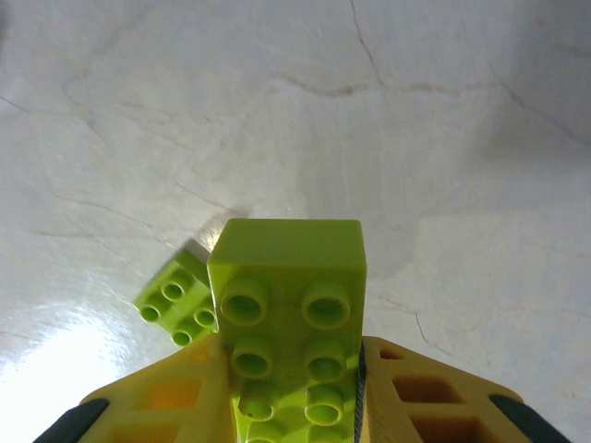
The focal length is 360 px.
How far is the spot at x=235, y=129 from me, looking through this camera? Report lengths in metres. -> 0.123 m.
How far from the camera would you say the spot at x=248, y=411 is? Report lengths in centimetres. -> 8.4 cm.
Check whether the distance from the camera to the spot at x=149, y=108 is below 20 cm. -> Yes.
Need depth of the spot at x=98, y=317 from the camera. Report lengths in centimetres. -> 16.5 cm.
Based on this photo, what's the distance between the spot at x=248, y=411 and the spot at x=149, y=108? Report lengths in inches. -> 3.9 in.
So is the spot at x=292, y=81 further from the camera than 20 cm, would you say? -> No.
